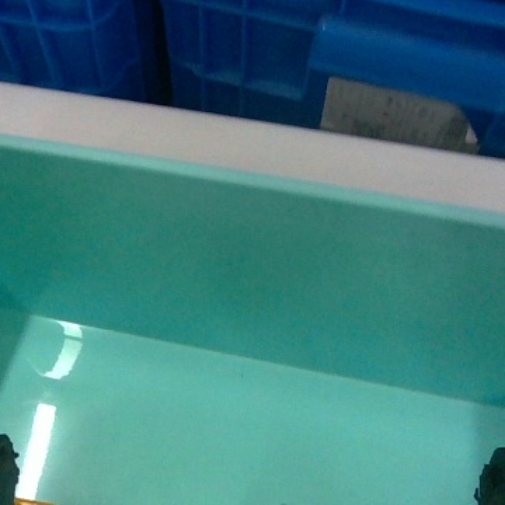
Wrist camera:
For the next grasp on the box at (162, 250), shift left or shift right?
Left.
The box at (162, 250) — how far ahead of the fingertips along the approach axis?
9.5 centimeters.
